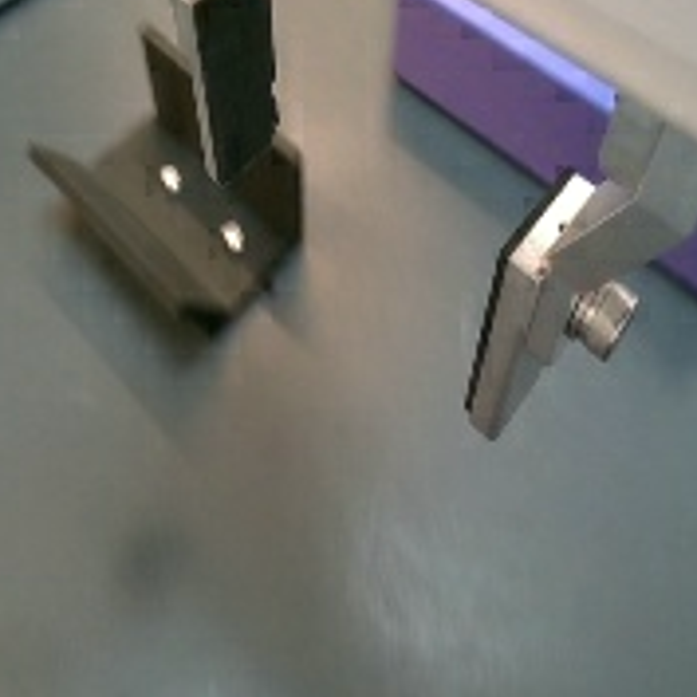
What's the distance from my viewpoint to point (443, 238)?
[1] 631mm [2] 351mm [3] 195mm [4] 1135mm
2
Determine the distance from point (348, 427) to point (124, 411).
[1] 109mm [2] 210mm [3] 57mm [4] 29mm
1
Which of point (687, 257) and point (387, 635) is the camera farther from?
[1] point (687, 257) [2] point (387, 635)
1
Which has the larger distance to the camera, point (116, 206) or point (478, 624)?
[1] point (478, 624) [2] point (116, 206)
2
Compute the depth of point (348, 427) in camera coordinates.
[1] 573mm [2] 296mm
2
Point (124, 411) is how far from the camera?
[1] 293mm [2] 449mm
1
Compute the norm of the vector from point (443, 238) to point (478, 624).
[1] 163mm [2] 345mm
1
